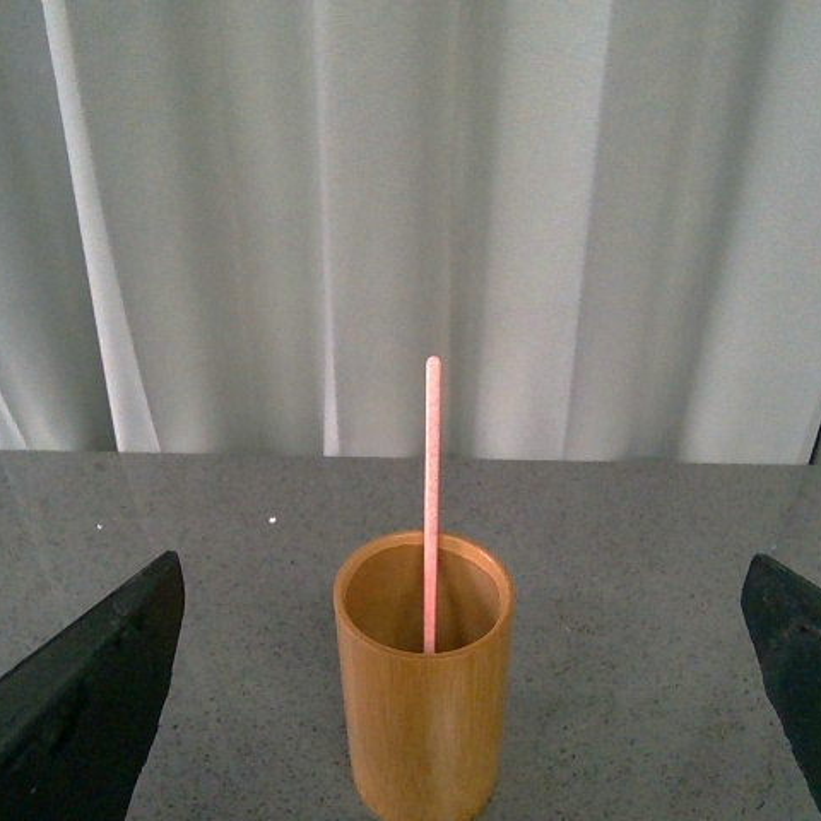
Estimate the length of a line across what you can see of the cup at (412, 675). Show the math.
Physical size ≈ 7.5 cm
Edge pixels: (342, 675), (507, 675)
Size in pixels = 507 - 342 = 165 px
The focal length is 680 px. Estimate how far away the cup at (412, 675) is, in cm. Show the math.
Distance from the camera = focal length * physical size / size in pixels = 680 * 7.5 / 165 = 30.9 cm
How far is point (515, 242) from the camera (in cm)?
54.4
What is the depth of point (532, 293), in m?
0.560
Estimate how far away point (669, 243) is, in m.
0.551
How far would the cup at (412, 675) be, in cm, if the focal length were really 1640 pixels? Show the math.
Distance from the camera = focal length * physical size / size in pixels = 1640 * 7.5 / 165 = 74.5 cm
